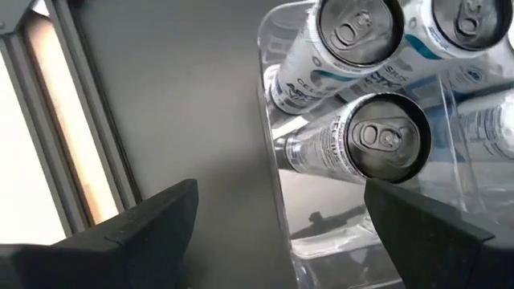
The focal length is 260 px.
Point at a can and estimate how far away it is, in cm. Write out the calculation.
Position in the image: (368, 141)
Edge pixels: (352, 101), (354, 181)
Apparent size = √((354 − 352)² + (181 − 101)²) = 80 px
True size ≈ 4.8 cm
Depth = focal length × true size / apparent size = 260 × 4.8 / 80 = 15.6 cm
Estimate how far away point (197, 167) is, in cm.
29.6
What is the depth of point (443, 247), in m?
0.07
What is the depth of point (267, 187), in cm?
30.4
